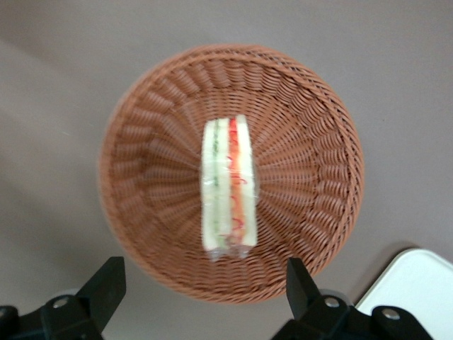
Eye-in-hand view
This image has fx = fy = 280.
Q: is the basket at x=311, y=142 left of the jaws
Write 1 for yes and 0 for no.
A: 0
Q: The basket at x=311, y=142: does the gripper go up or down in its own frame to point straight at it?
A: up
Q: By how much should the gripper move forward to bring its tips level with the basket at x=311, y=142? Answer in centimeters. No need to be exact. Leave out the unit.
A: 18
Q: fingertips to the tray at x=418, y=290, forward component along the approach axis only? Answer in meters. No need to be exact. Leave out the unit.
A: 0.18
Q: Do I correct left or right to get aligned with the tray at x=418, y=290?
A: right
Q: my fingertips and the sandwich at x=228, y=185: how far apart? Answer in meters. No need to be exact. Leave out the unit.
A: 0.09
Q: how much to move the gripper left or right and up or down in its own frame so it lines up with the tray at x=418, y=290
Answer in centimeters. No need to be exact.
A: right: 27 / down: 14
